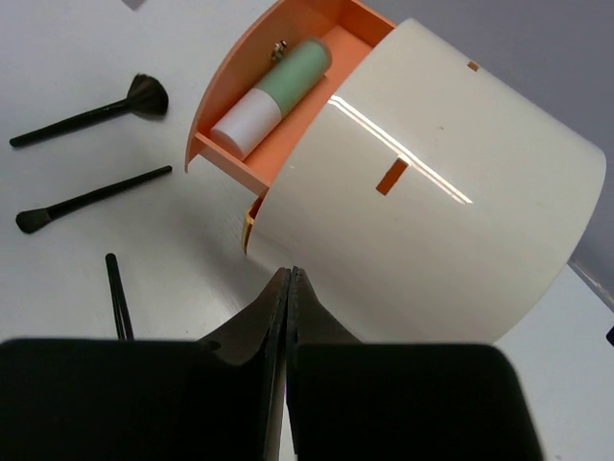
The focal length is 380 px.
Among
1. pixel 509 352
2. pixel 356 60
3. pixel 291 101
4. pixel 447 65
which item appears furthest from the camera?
pixel 509 352

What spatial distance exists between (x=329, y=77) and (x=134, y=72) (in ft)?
1.072

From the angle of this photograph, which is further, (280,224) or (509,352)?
(509,352)

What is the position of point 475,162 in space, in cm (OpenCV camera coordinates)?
(9.7, -4.2, 21.6)

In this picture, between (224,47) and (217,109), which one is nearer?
(217,109)

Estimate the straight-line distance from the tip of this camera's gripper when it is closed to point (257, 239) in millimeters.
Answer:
122

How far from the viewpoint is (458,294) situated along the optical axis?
217mm

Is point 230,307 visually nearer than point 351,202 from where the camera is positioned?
No

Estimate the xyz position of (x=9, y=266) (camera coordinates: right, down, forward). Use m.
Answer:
(-0.314, 0.032, 0.391)

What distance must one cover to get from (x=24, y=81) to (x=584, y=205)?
1.996 feet

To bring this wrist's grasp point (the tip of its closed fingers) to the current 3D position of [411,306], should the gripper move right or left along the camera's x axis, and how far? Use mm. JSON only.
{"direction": "right", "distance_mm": 70}

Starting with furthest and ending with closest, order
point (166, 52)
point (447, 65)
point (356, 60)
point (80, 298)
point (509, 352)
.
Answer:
point (166, 52) → point (509, 352) → point (80, 298) → point (356, 60) → point (447, 65)

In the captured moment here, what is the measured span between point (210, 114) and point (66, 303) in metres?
0.276

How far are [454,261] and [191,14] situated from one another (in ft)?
1.799

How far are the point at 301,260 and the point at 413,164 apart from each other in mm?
95

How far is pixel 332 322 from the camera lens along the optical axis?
0.301 ft

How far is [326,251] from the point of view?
0.780 feet

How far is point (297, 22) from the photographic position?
273mm

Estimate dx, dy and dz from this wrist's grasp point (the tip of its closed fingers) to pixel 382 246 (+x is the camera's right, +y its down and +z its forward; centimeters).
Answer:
(5.0, -1.1, 7.2)

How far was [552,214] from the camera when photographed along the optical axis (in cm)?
21.2

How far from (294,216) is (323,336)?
156mm

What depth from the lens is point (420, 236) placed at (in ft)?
0.704

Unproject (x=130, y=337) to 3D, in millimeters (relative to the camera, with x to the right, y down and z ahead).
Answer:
(-180, 103, 380)

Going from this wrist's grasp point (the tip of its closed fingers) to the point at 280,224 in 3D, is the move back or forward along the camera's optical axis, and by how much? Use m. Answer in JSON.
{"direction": "forward", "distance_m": 0.093}

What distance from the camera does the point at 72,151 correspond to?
1.470 feet

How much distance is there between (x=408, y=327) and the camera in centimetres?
24.2

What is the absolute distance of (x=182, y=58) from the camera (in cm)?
52.2
